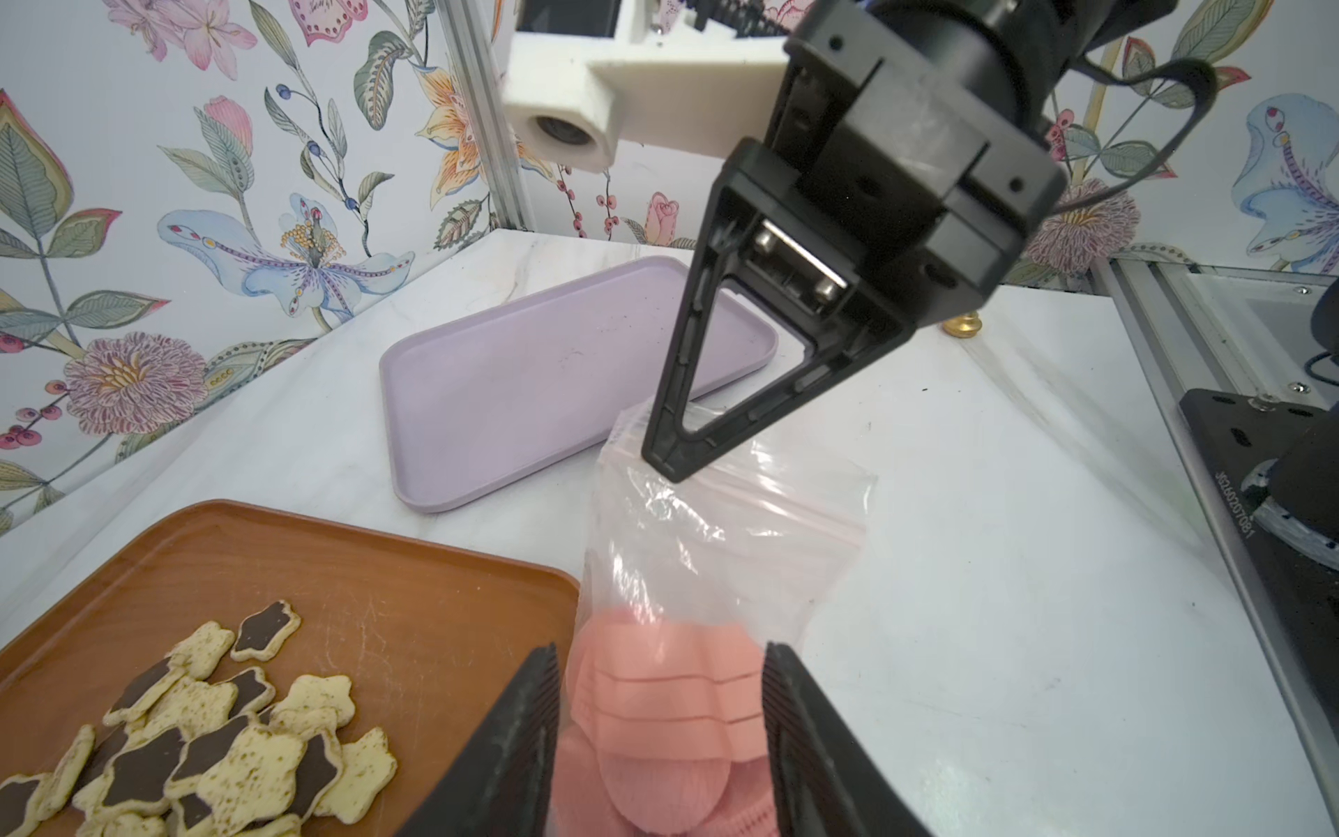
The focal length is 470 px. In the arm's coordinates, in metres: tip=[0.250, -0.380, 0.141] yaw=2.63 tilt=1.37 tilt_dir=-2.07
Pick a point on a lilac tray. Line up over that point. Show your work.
Lilac tray: pixel (509, 388)
Spot straight below the gripper: below the picture
Offset right in the picture ≈ -0.136 m
Offset up in the picture ≈ 0.269 m
Picture right, in the arm's axes = (cos(yaw), sin(yaw)) = (cos(2.63), sin(2.63)) = (-0.872, 0.490)
Picture up, in the arm's axes = (-sin(yaw), cos(yaw)) = (-0.490, -0.872)
Move = offset right · picture right + offset up · picture up = -0.136 · (-0.872, 0.490) + 0.269 · (-0.490, -0.872) = (-0.013, -0.301) m
Goal = tip + move = (0.250, -0.380) + (-0.013, -0.301) = (0.237, -0.681) m
Distance to move = √((-0.013)² + (-0.301)²) = 0.301 m
Already lined up (within 0.02 m)? 0.301 ≥ 0.02, so no
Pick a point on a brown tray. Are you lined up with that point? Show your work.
Brown tray: pixel (425, 620)
Spot straight below the gripper: below the picture
Offset right in the picture ≈ -0.136 m
Offset up in the picture ≈ 0.084 m
Picture right, in the arm's axes = (cos(yaw), sin(yaw)) = (cos(2.63), sin(2.63)) = (-0.872, 0.490)
Picture up, in the arm's axes = (-sin(yaw), cos(yaw)) = (-0.490, -0.872)
Move = offset right · picture right + offset up · picture up = -0.136 · (-0.872, 0.490) + 0.084 · (-0.490, -0.872) = (0.077, -0.140) m
Goal = tip + move = (0.250, -0.380) + (0.077, -0.140) = (0.327, -0.520) m
Distance to move = √(0.077² + (-0.140)²) = 0.160 m
Lined up (within 0.02 m)? 0.160 ≥ 0.02, so no
